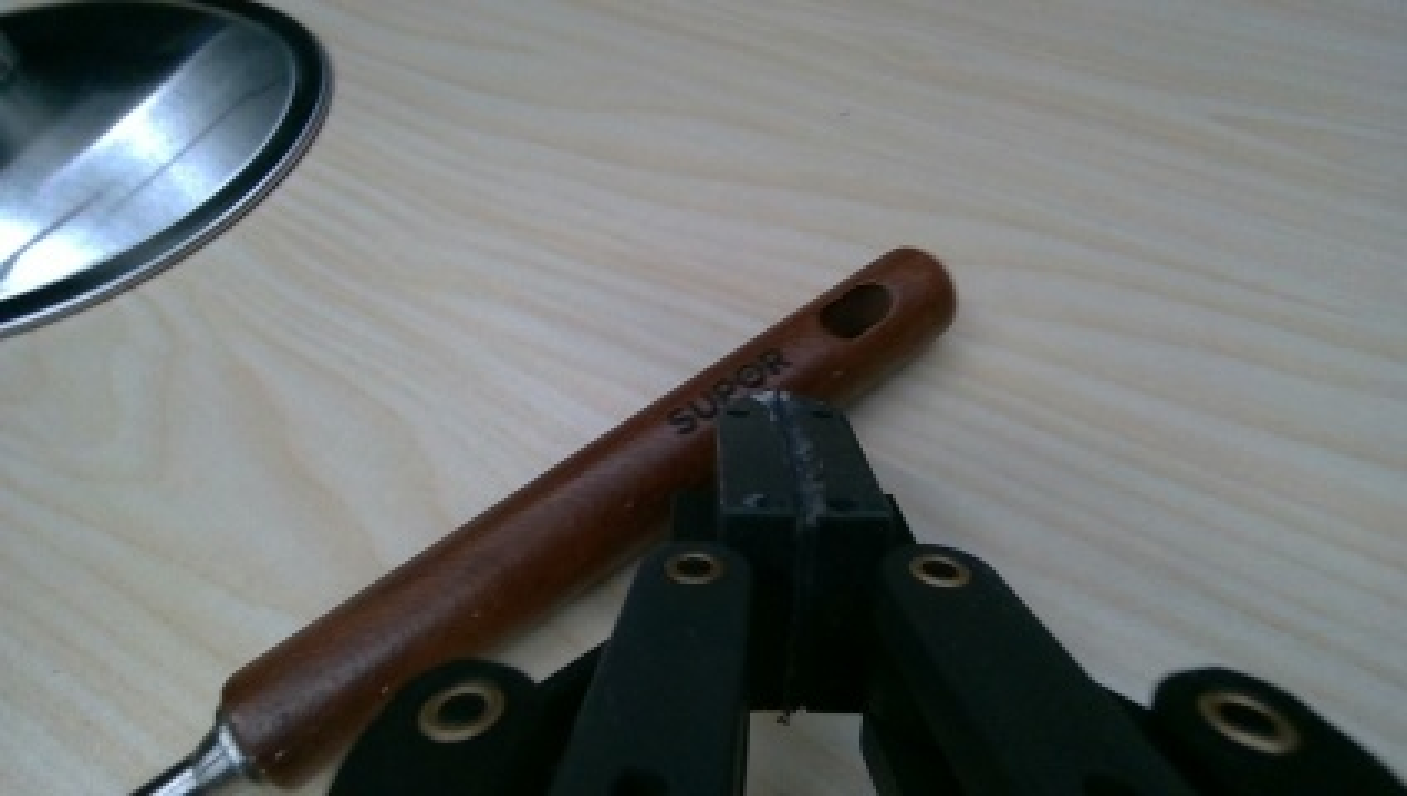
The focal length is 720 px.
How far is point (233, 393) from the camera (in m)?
0.139
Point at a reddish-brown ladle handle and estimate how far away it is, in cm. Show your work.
Location: (579, 522)
Edge pixels: (240, 745), (945, 271)
Size in the image = √((945 − 240)² + (745 − 271)²) = 850 px
Actual size ≈ 12.3 cm
Distance = focal length × actual size / size in the image = 720 × 12.3 / 850 = 10.4 cm
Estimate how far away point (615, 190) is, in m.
0.165
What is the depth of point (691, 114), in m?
0.180
